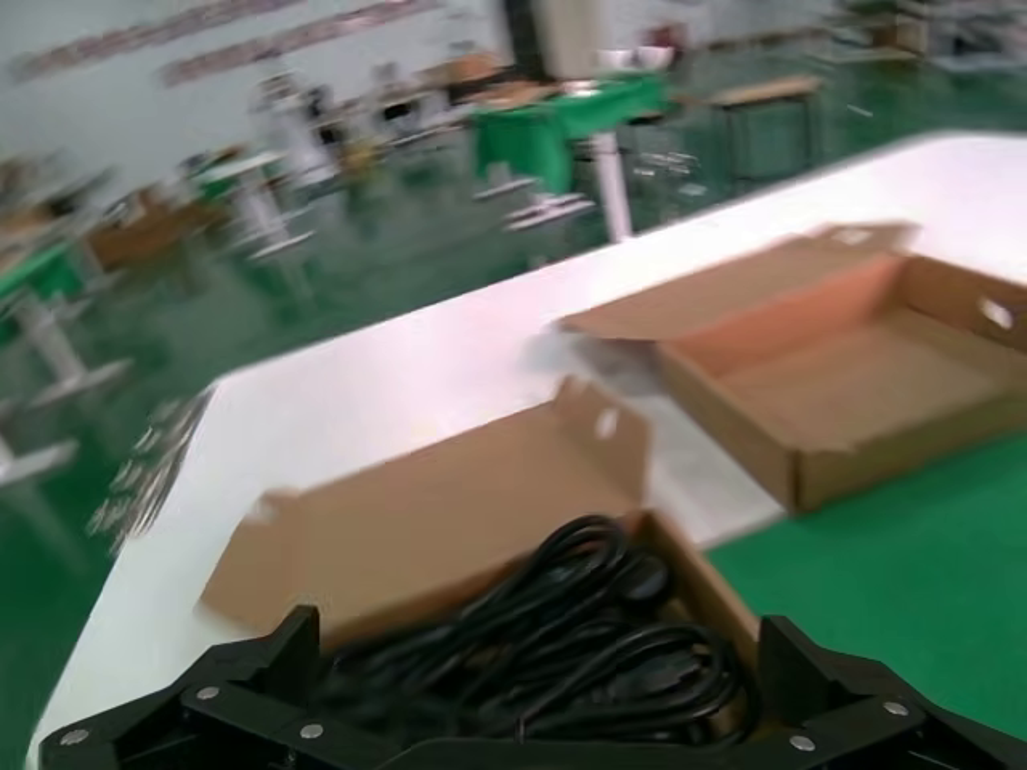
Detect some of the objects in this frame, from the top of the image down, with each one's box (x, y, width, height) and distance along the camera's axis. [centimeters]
open cardboard box: [441, 51, 60, 32], 427.9 cm
green cloth: [472, 74, 196, 120], 266.2 cm
wooden stool: [709, 75, 113, 114], 237.3 cm
open cardboard box: [469, 80, 88, 29], 316.5 cm
green cloth: [199, 180, 38, 24], 507.5 cm
open cardboard box: [565, 226, 462, 286], 49.2 cm
open cardboard box: [202, 380, 555, 286], 42.2 cm
green cloth: [711, 436, 316, 302], 32.9 cm
black cable: [319, 515, 440, 233], 31.5 cm

